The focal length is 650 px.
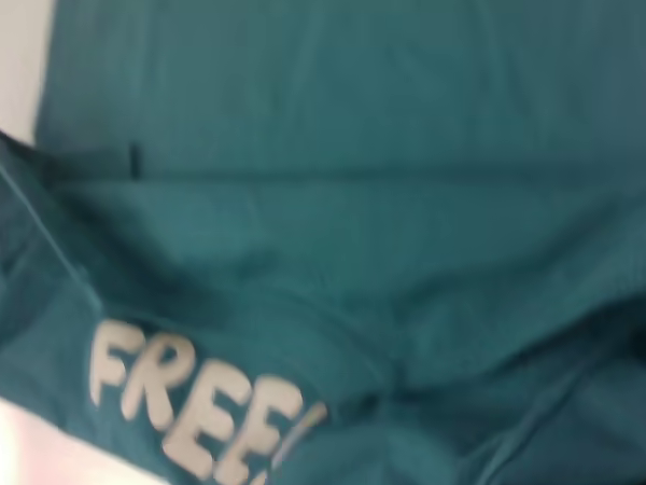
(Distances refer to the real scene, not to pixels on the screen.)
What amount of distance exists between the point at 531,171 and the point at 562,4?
0.214 ft

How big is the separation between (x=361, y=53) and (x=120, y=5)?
0.712ft

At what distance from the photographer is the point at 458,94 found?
28.1cm

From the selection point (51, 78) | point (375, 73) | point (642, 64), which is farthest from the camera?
point (51, 78)

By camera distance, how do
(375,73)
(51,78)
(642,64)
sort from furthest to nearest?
(51,78)
(375,73)
(642,64)

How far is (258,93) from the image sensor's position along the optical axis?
14.05 inches

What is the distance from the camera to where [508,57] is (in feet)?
0.875

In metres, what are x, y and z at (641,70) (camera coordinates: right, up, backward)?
(0.113, 0.061, -0.233)

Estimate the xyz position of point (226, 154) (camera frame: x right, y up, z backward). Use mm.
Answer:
(-54, 50, -368)

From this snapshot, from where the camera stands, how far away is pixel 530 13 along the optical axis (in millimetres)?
263

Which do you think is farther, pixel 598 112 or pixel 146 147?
pixel 146 147

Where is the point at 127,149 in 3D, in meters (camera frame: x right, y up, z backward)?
(-0.128, 0.061, -0.428)

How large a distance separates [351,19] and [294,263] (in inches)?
4.82

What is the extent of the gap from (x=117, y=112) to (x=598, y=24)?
1.017 feet

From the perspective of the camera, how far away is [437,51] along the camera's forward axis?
0.948 feet

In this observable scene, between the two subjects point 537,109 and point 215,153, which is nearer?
point 537,109

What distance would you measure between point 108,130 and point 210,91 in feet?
0.335

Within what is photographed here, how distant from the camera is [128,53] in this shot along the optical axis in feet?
1.438

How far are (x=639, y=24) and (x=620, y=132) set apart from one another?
0.128 ft

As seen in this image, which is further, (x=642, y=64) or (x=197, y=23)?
(x=197, y=23)

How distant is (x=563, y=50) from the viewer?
0.253 m

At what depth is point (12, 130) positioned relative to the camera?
1.743 feet

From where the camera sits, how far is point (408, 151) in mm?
293
